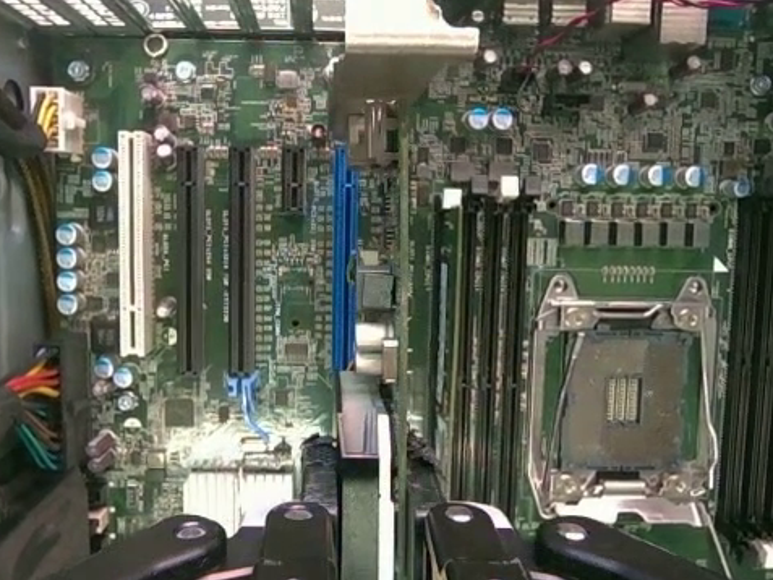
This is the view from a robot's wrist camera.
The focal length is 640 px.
Question: Across, is the CPU socket located at <621, 435> bigger than 10 cm? True or false?
Answer: False

Question: depth from camera for the CPU socket located at <621, 435>
(in cm) No need to be exact.
Answer: Approximately 26 cm

Question: Give me the range from the camera to the motherboard located at <579, 232>. (in cm) No need to be exact.
Answer: Approximately 25 cm

